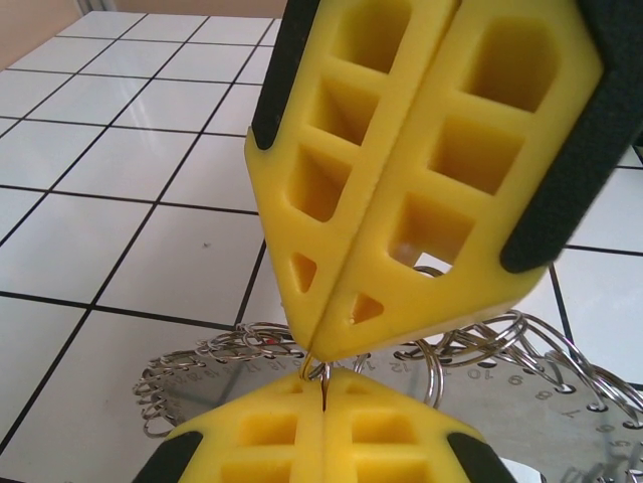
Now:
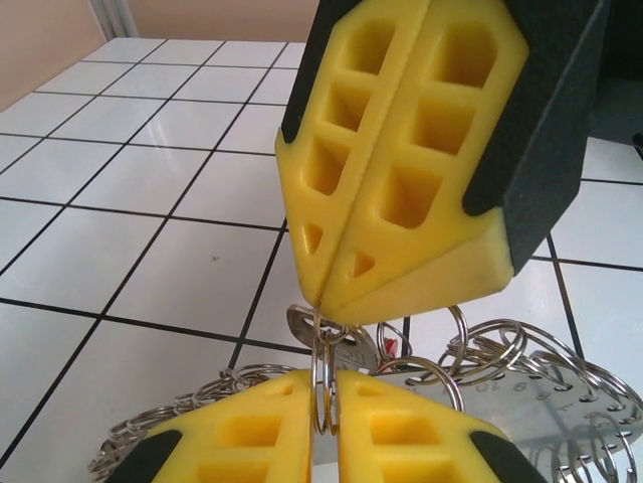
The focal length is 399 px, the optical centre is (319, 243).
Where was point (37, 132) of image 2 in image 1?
[13, 113]
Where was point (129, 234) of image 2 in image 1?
[115, 221]
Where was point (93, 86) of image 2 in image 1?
[71, 63]
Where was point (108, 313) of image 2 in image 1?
[98, 303]
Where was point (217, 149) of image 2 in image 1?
[204, 131]
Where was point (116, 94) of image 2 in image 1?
[95, 72]
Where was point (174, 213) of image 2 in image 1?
[162, 199]
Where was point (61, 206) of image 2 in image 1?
[44, 192]
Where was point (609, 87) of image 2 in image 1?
moved
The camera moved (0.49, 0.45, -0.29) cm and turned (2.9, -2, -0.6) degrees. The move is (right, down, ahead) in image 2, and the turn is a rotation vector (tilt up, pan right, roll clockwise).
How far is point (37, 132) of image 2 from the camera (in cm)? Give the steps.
In image 1: (13, 113)
Lens distortion: small
Corrected for the turn = (13, 113) rotated by (-2.9, 2, 0.6) degrees = (40, 135)
Parallax in x = 40 − 37 = 3 px, too small to triangulate
Depth ≈ 44.4 cm
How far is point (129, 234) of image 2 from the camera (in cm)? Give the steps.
In image 1: (115, 221)
Lens distortion: small
Corrected for the turn = (115, 221) rotated by (-2.9, 2, 0.6) degrees = (133, 239)
Parallax in y = 239 − 234 = 5 px, too small to triangulate
Depth ≈ 32.0 cm
